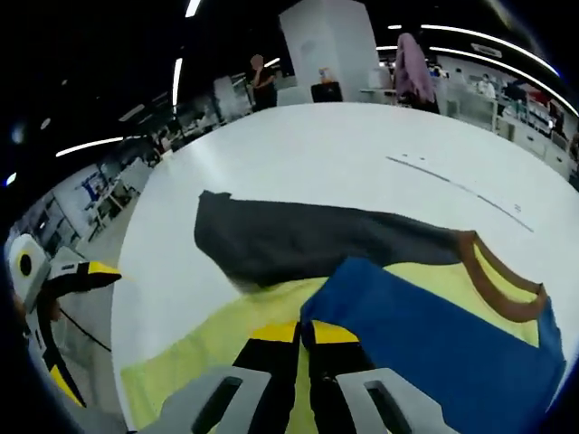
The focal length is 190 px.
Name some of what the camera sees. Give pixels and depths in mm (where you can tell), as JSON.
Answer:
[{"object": "brown collar", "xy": [493, 280]}, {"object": "blue sleeve", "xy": [434, 334], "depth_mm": 100}, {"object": "grey sleeve", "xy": [308, 240], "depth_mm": 200}]

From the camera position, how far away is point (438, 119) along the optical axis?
0.482 m

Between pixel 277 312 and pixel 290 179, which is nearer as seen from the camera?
pixel 277 312

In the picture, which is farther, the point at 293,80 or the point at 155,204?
the point at 293,80

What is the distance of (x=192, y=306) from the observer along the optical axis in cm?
17.4

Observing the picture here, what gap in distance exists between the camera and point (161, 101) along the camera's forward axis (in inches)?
117.91

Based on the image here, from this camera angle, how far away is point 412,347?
0.099 meters

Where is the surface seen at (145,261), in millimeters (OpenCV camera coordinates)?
(-274, 50, 254)

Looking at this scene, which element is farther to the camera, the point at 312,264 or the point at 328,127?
the point at 328,127

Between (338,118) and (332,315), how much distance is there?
2.218 ft

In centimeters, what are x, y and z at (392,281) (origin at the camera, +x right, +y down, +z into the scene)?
(7.4, 3.9, 14.0)

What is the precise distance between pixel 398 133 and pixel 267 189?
0.369 meters

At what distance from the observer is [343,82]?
1945 millimetres

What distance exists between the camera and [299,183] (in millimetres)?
300

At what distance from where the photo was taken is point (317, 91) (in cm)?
208.7

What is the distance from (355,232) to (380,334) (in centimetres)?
10.7

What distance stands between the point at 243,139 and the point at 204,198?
0.438m

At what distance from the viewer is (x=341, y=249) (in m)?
0.182
